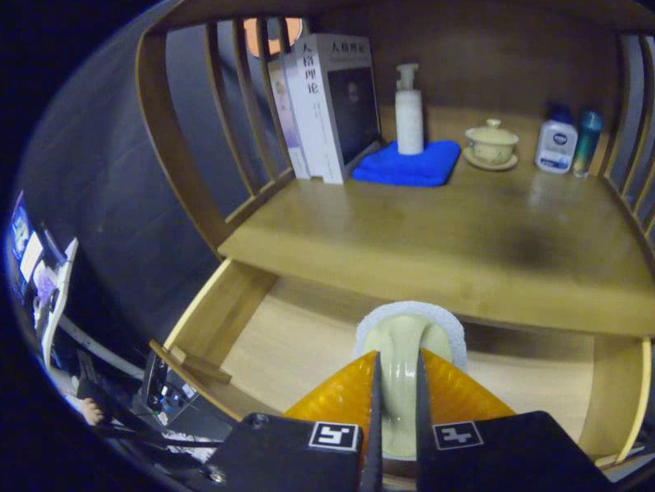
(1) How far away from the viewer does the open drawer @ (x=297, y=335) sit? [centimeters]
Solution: 33.9 centimeters
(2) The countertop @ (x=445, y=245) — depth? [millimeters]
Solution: 252 millimeters
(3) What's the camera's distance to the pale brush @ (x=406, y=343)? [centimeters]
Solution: 13.7 centimeters
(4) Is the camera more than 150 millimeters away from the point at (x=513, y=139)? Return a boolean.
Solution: True
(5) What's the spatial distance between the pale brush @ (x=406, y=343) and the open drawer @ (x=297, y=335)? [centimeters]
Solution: 23.1 centimeters
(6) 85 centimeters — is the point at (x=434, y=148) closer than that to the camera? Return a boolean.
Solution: True
